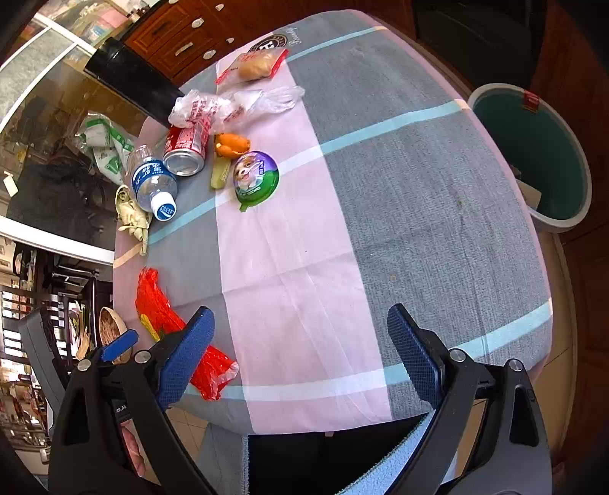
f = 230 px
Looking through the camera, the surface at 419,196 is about 16.9 centimeters away.
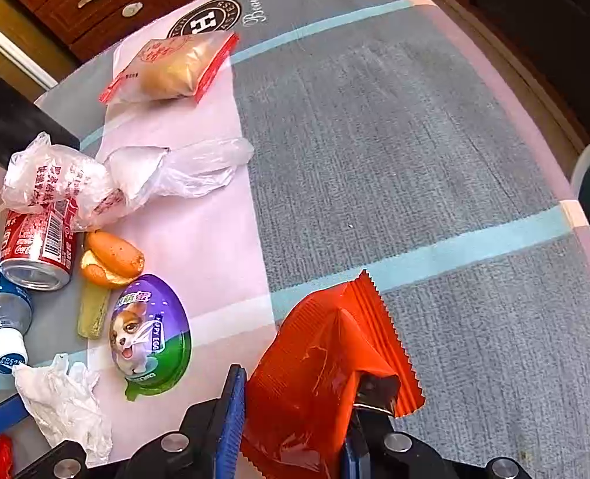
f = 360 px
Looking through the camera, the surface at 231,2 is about 30.9 centimeters away.
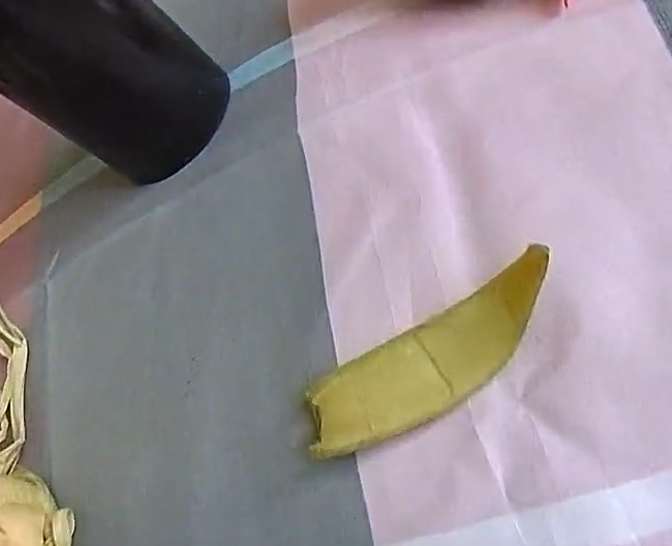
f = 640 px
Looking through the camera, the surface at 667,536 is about 13.2 centimeters away.
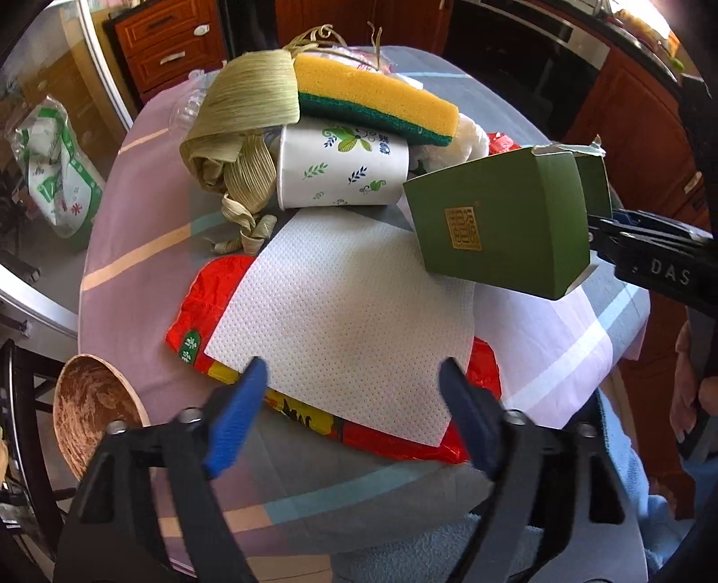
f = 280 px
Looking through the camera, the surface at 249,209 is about 14.9 centimeters away.
